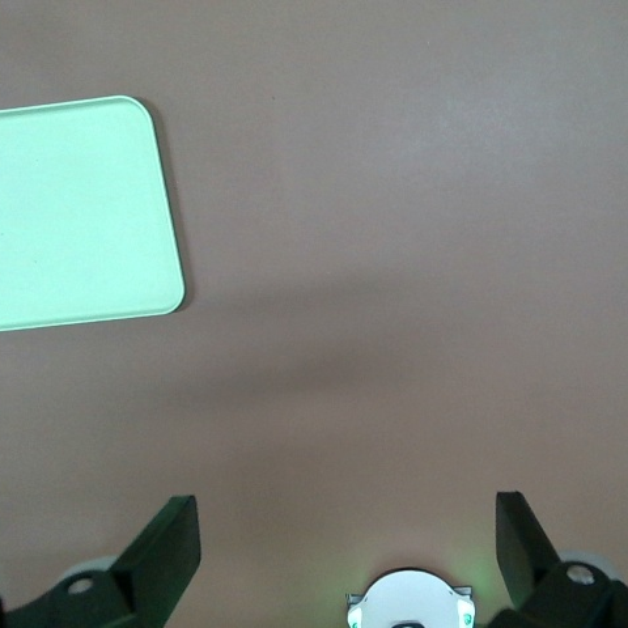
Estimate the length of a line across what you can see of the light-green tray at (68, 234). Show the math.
Actual size ≈ 26.8 cm
Edge pixels: (50, 105), (73, 322)
Apparent size = √((73 − 50)² + (322 − 105)²) = 218 px
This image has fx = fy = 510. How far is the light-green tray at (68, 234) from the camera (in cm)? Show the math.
Depth = focal length × actual size / apparent size = 510 × 26.8 / 218 = 62.7 cm
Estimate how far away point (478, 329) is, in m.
0.648
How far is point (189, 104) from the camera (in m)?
0.597
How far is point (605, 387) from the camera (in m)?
0.659
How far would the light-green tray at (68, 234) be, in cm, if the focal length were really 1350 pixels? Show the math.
Depth = focal length × actual size / apparent size = 1350 × 26.8 / 218 = 166.0 cm
